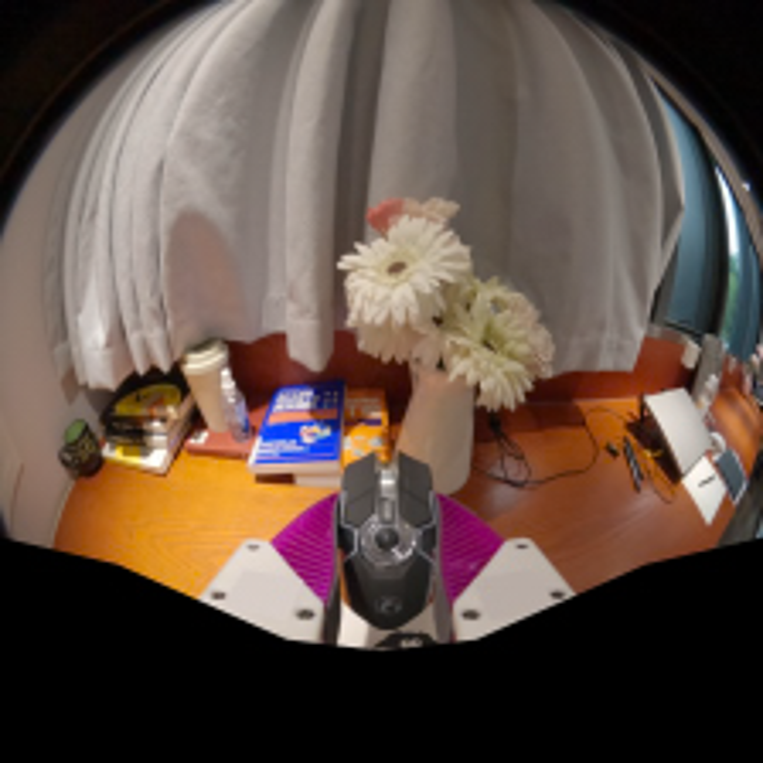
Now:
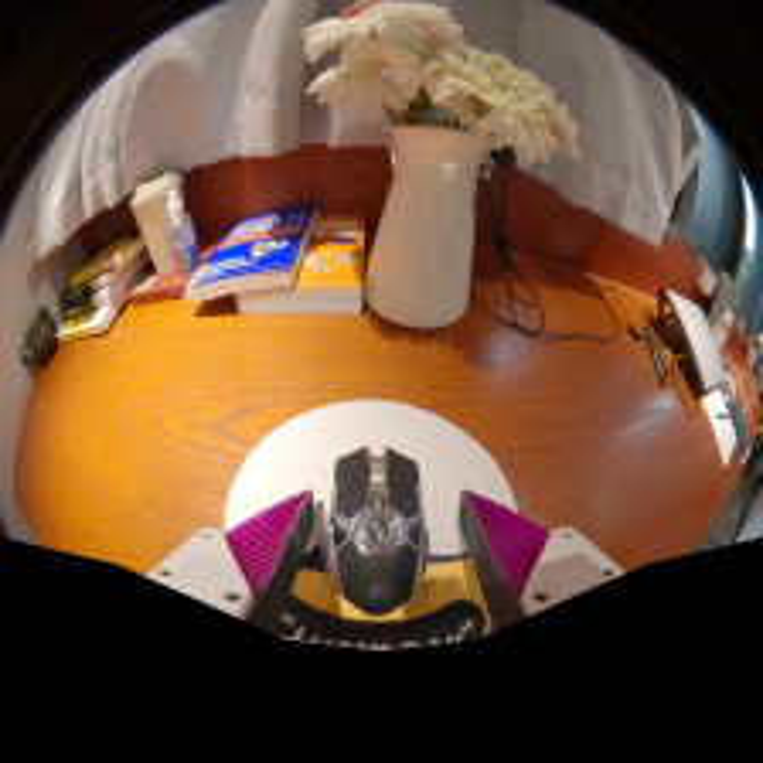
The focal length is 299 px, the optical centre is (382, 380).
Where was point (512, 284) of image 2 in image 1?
[504, 444]
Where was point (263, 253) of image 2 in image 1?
[312, 440]
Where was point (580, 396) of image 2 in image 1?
[557, 527]
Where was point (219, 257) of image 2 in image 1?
[272, 433]
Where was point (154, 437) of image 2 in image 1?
hidden
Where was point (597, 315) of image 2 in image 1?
[579, 446]
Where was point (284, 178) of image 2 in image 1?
hidden
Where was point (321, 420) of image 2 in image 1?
hidden
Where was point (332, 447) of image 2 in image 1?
hidden
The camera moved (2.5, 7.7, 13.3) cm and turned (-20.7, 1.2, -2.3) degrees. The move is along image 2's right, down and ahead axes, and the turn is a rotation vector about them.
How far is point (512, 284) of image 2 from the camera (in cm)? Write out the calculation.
Match in image 1: (504, 444)
Lens distortion: too large to triangulate
Depth ≈ 42.1 cm
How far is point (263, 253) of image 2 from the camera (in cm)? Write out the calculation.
Match in image 1: (312, 440)
Lens distortion: too large to triangulate
Depth ≈ 31.8 cm
